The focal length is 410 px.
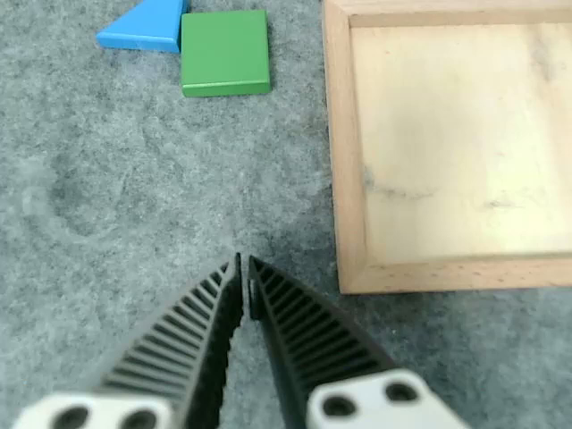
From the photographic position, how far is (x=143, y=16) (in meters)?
0.146

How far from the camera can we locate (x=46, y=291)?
0.135m

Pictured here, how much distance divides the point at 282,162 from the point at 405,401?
0.298ft

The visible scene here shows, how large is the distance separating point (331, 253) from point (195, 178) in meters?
0.054

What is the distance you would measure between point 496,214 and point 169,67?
4.98 inches

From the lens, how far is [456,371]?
13.4 cm

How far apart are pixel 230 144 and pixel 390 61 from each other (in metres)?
0.065

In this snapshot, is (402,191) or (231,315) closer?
(231,315)

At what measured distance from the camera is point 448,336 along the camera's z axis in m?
0.133

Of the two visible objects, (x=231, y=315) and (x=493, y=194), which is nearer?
(x=231, y=315)

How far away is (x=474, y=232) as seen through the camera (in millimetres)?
139

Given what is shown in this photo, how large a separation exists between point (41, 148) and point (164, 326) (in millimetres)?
89

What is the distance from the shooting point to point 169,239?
0.458 feet

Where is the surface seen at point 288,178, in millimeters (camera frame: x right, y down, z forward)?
(4, -11, 144)

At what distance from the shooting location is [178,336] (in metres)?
0.089

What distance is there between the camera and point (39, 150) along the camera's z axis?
141 mm

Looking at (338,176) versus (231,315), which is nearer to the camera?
(231,315)

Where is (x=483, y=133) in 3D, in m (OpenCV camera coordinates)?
(0.073, -0.027, 0.144)

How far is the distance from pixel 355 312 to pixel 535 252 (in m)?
0.066

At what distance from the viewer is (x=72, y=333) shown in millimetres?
133

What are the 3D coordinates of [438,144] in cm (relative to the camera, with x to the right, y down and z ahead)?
(5.7, -2.3, 14.3)
